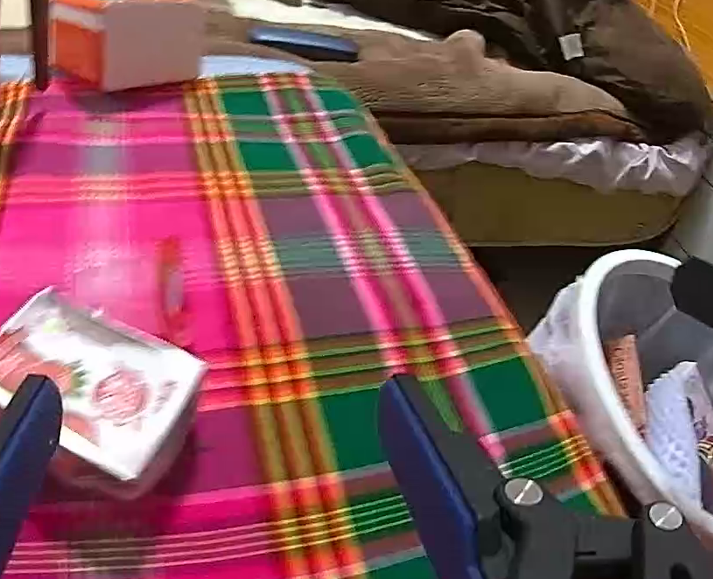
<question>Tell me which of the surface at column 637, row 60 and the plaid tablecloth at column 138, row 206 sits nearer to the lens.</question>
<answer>the plaid tablecloth at column 138, row 206</answer>
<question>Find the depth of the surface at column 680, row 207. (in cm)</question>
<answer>roughly 89.6 centimeters</answer>
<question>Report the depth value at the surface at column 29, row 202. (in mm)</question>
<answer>roughly 246 millimeters</answer>
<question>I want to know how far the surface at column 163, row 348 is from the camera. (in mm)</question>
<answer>roughly 172 millimeters</answer>
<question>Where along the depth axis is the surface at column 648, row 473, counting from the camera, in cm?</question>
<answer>roughly 23.1 centimeters</answer>
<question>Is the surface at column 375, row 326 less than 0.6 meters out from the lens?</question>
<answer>yes</answer>
